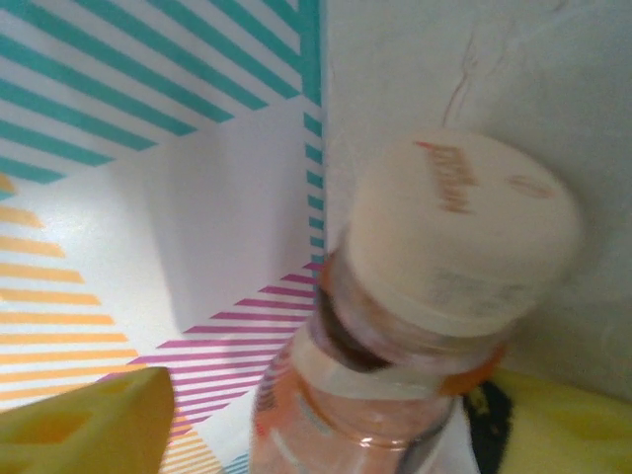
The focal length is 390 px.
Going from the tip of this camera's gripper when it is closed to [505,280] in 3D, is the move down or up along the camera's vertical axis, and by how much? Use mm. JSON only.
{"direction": "up", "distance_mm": 29}

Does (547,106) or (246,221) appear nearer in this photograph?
(547,106)

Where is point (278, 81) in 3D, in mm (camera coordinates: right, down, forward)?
(-10, -49, 121)

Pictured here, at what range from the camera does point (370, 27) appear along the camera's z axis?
0.079 meters

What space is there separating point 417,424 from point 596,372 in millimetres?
35

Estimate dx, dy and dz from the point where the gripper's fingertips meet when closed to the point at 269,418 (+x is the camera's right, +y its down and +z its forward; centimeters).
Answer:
(-1.2, 1.1, 0.6)

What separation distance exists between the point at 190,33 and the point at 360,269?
0.259 feet

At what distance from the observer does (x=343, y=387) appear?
0.241 ft

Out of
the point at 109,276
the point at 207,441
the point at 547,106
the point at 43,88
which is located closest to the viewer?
the point at 547,106

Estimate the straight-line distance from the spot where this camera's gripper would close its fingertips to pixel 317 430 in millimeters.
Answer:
10

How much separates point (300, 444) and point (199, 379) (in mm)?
120

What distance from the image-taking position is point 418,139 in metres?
0.066

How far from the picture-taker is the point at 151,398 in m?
0.080

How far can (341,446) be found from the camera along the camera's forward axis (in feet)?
0.274

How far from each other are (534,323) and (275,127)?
0.312 ft

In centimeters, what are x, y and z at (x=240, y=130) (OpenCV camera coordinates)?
(-2.3, -3.4, 12.4)

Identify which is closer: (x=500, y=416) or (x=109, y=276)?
(x=500, y=416)

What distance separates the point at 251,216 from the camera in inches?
5.88

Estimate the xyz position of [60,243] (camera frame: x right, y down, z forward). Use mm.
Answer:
(-72, 1, 111)

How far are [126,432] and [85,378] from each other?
3.78 inches

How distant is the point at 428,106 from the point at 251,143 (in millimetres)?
68

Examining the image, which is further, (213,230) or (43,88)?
(213,230)

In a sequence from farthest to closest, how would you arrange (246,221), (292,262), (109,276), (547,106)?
(292,262) > (246,221) > (109,276) > (547,106)

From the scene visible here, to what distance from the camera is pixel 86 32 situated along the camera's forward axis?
8.6 cm

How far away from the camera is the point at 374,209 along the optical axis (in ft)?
0.186

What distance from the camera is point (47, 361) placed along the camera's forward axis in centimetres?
13.3

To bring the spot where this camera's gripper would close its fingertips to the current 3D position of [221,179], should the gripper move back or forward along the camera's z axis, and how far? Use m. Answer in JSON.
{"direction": "forward", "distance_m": 0.038}
